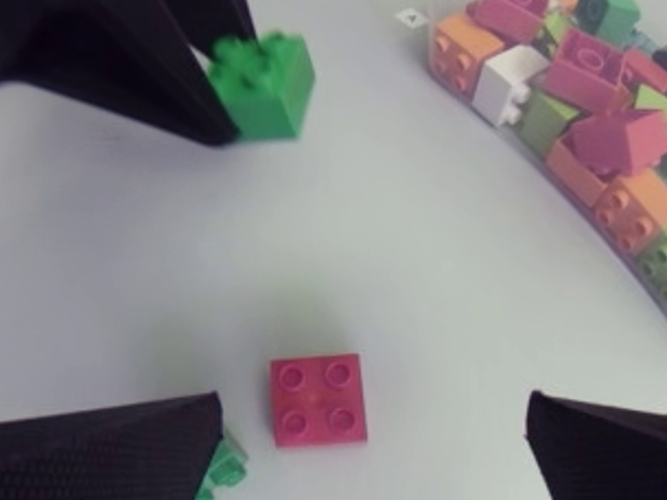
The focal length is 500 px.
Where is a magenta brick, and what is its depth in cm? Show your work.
Position in the image: (316, 383)
Endpoints: (271, 404), (361, 397)
Apparent size = sqrt((361 - 271)^2 + (404 - 397)^2) = 90 px
Physical size ≈ 3.1 cm
Distance from the camera = focal length * physical size / apparent size = 500 * 3.1 / 90 = 17.2 cm
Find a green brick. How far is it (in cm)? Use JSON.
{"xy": [261, 70], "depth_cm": 13.7}
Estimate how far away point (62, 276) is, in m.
0.199
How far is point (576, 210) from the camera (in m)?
0.225
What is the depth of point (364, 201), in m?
0.221
